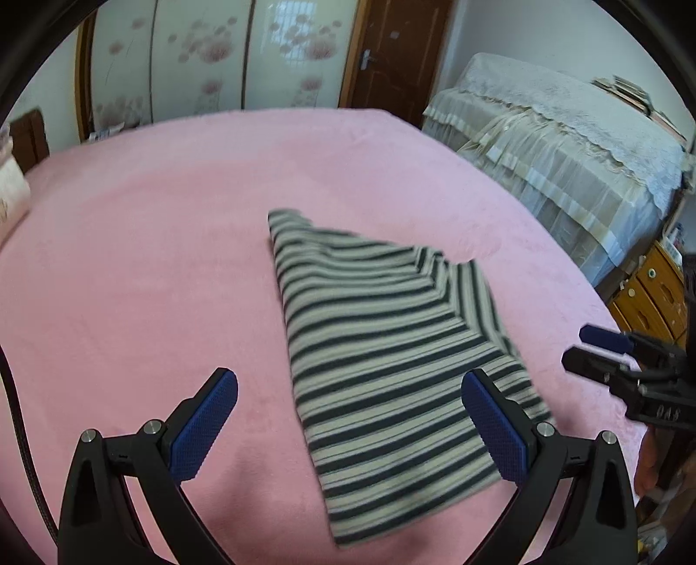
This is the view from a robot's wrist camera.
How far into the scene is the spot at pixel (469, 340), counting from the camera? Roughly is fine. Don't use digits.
twenty-four centimetres

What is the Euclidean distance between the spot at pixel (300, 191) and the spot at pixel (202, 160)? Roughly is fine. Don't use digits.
thirty-two centimetres

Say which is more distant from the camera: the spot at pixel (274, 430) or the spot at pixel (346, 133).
the spot at pixel (346, 133)

